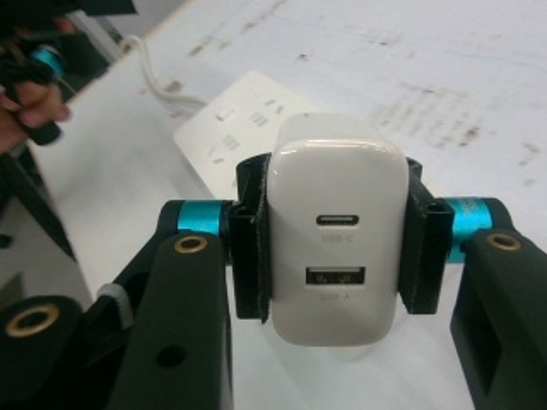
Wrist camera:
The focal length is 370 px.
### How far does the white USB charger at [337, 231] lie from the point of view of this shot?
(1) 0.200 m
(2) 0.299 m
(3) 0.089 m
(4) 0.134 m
(3)

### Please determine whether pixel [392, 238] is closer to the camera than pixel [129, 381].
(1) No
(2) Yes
(1)

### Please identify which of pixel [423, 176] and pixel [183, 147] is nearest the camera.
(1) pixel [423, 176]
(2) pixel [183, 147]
(1)

